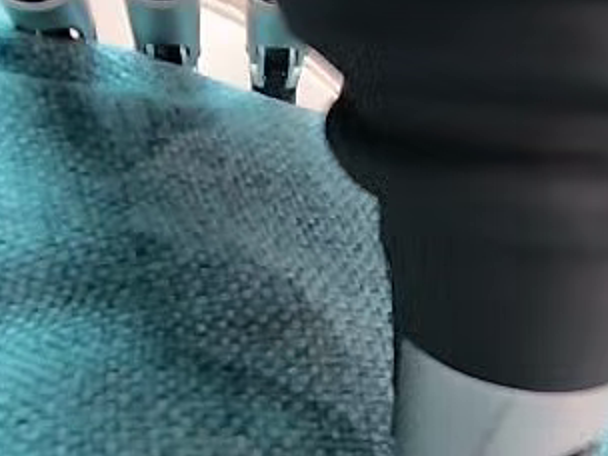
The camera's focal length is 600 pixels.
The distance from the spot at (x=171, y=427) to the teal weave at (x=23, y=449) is 0.020 m.
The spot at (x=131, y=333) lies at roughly 0.092 m from the camera.
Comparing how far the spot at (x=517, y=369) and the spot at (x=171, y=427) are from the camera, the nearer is the spot at (x=517, y=369).
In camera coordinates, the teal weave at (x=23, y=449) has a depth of 0.077 m.
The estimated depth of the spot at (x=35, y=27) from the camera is 0.121 m.
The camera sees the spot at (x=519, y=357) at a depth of 0.064 m.
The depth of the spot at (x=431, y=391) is 0.071 m.
